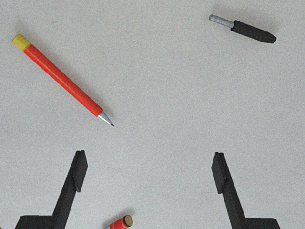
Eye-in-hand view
[request] Camera distance of the spot at pixel <7, 182> (centimeters)? A rough figure will do.
[reply] 26 centimetres
[request] Camera distance of the plug at <245, 29> (centimeters)? A rough figure will do.
[reply] 15 centimetres
[request] Camera distance of the pen at <59, 76> (centimeters)? A rough figure will do.
[reply] 17 centimetres
